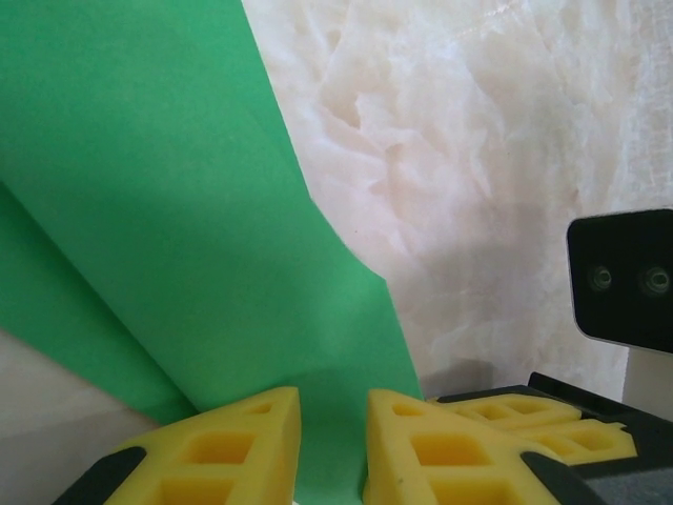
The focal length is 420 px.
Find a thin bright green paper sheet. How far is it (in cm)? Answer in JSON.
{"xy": [153, 168], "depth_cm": 7.3}
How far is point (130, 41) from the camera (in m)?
0.071
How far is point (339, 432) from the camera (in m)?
0.102
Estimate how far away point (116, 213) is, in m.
0.070
